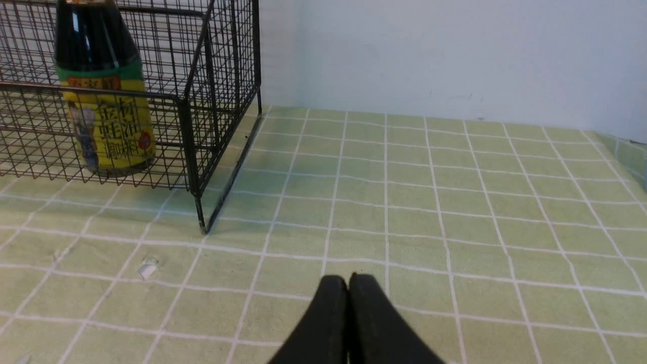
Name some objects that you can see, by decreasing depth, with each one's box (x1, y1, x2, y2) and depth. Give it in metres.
black wire basket: [0, 0, 262, 234], 0.496 m
dark glass bottle: [55, 0, 156, 176], 0.317 m

